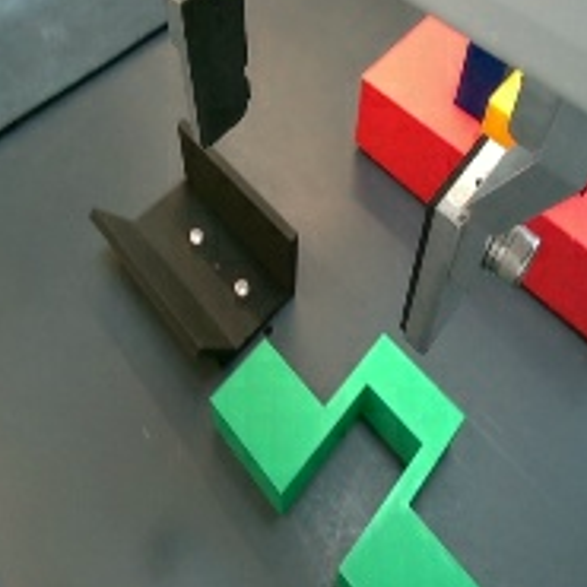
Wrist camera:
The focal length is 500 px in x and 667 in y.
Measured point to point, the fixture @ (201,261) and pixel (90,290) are 8.2 cm apart.
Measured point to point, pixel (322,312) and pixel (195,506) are 13.1 cm apart.
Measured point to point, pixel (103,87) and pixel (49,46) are 5.1 cm apart.
